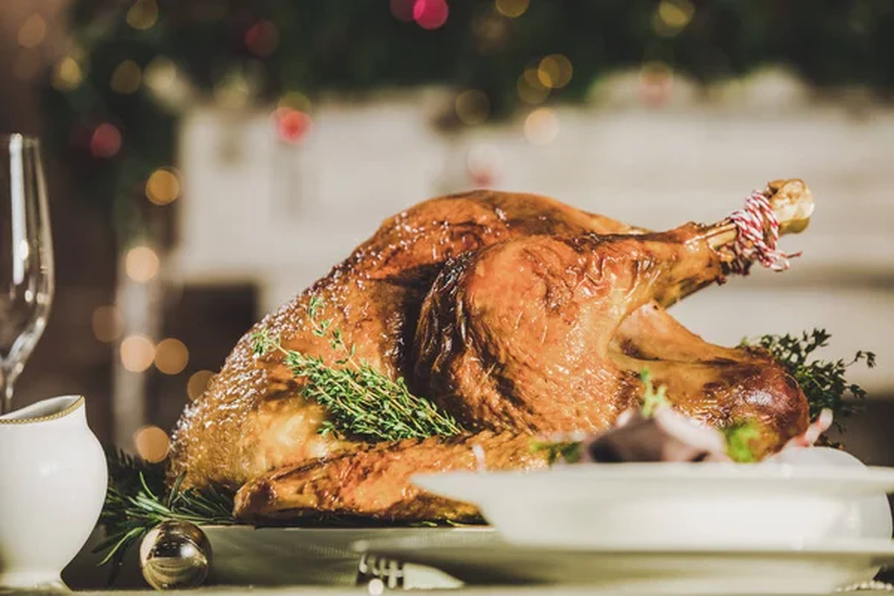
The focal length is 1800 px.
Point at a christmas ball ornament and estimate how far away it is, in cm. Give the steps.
Position in the image: (175, 556)
Edges: (140, 565), (210, 546)
Apparent size = √((210 − 140)² + (565 − 546)²) = 73 px
True size ≈ 3.8 cm
Distance = focal length × true size ÷ apparent size = 1800 × 3.8 ÷ 73 = 93.7 cm
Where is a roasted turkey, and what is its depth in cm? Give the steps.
Position in the image: (484, 350)
Edges: (176, 435), (806, 221)
Apparent size = √((806 − 176)² + (435 − 221)²) = 665 px
True size ≈ 39.4 cm
Distance = focal length × true size ÷ apparent size = 1800 × 39.4 ÷ 665 = 106.6 cm
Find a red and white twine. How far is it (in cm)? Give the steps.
Position in the image: (759, 234)
Edges: (748, 197), (771, 268)
Apparent size = √((771 − 748)² + (268 − 197)²) = 75 px
True size ≈ 4.5 cm
Distance = focal length × true size ÷ apparent size = 1800 × 4.5 ÷ 75 = 108.0 cm
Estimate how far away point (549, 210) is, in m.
1.191
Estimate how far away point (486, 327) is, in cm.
105.2
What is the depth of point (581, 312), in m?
1.054
